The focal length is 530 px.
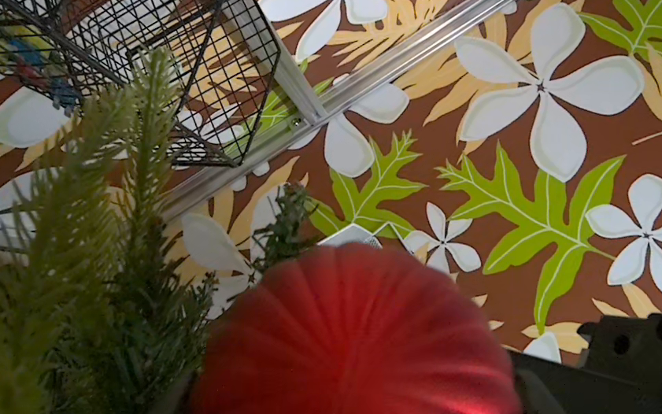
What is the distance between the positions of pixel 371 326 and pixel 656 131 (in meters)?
0.776

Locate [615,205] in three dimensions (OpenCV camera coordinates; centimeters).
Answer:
(38.3, -0.5, 70.4)

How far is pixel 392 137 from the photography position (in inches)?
31.64

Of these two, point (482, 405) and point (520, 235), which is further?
point (520, 235)

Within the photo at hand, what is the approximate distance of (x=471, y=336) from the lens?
8.2cm

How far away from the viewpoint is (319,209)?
0.812m

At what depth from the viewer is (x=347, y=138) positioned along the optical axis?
2.700 feet

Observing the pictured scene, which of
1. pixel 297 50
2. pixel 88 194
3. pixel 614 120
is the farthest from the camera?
pixel 614 120

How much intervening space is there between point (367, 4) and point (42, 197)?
0.579 m

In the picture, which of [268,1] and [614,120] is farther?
[614,120]

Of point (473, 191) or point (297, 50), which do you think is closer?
point (297, 50)

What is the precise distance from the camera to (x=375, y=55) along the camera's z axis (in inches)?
31.06

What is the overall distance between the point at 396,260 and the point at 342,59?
69.1 centimetres

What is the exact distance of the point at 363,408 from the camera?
75 mm

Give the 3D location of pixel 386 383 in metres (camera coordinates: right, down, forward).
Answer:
(0.008, 0.022, 0.076)

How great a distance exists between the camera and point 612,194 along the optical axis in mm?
708

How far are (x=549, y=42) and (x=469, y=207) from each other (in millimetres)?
272

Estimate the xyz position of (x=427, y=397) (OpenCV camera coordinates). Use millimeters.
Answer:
(13, 23, 76)

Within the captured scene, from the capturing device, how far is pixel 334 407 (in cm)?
7.6

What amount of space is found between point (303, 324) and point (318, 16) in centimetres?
58.8

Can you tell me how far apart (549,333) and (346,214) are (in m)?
0.307

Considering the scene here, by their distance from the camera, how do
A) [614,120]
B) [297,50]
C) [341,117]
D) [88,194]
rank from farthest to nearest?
1. [341,117]
2. [614,120]
3. [297,50]
4. [88,194]

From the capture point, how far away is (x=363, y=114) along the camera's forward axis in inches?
32.45
